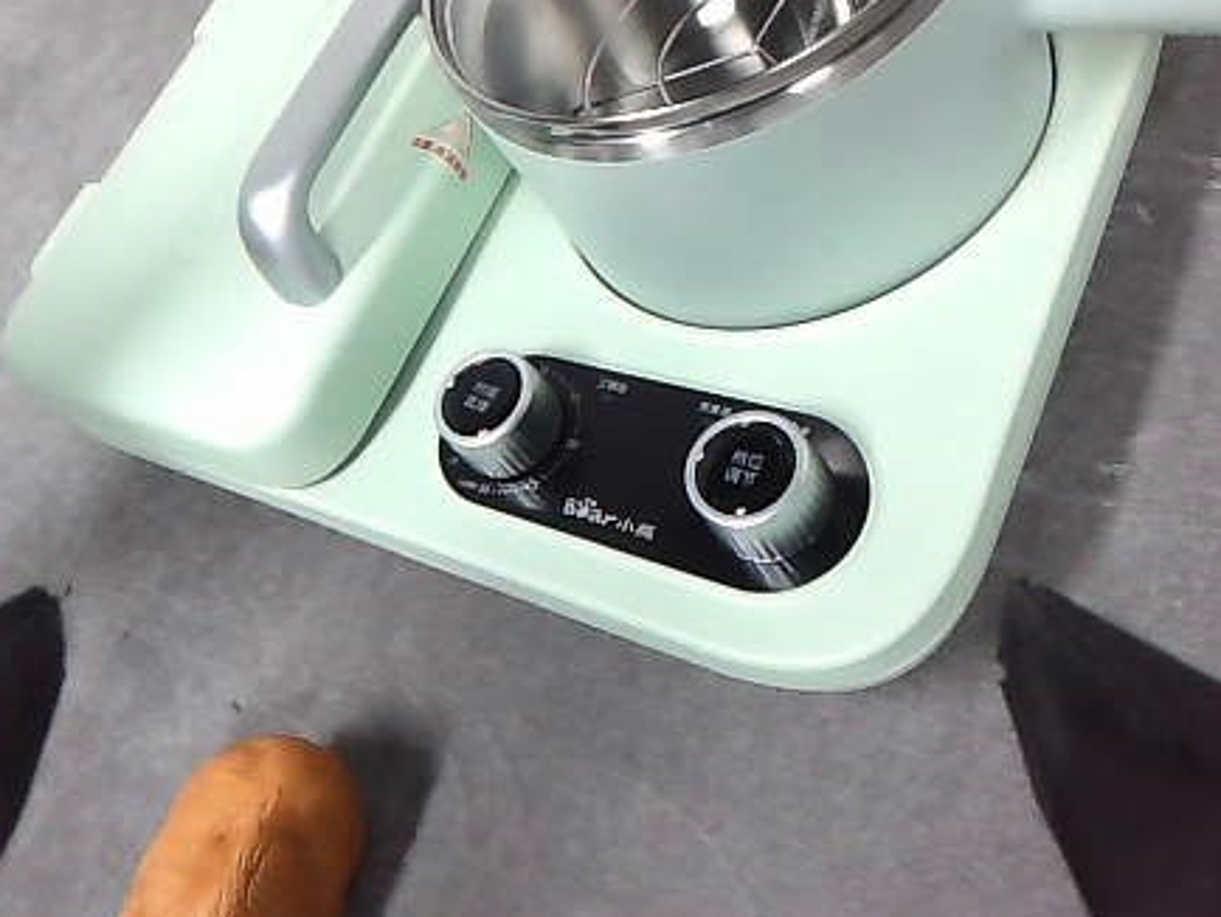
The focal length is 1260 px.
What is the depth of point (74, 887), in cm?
43.0
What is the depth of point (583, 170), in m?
0.316
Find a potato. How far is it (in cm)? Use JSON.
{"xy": [240, 884], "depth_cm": 34.7}
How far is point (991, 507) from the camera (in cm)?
30.5
